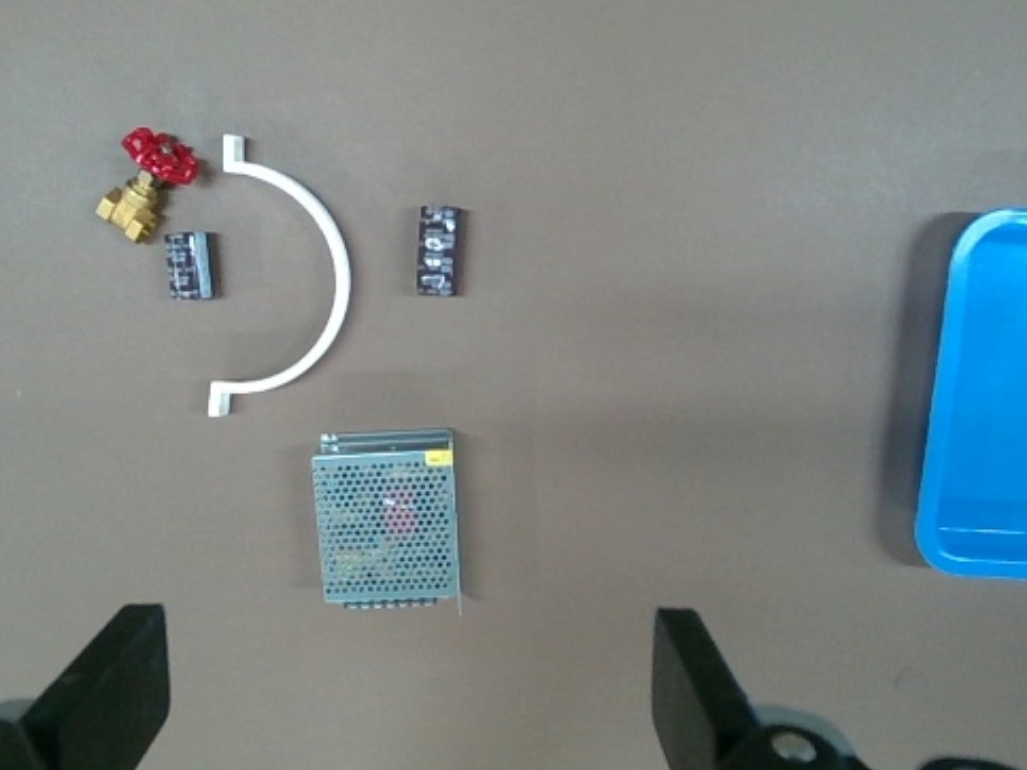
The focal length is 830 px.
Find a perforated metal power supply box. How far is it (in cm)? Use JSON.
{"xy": [381, 481], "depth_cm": 57.7}
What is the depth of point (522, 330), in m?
0.601
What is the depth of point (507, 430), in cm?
61.1
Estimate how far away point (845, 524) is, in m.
0.620
